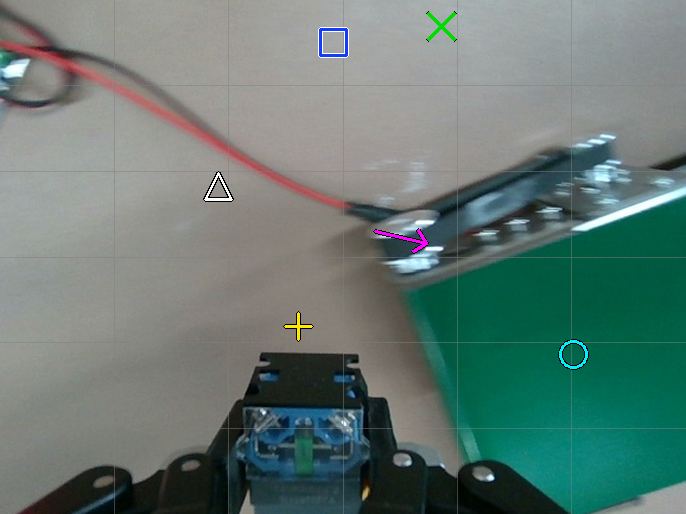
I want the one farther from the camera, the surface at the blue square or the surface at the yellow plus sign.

the surface at the yellow plus sign

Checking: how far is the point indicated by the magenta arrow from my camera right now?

About 197 millimeters from the camera.

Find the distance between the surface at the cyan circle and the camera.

It's roughly 212 millimeters from the lens.

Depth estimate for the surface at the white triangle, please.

I'd estimate 253 millimeters.

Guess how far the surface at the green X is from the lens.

It's about 233 millimeters away.

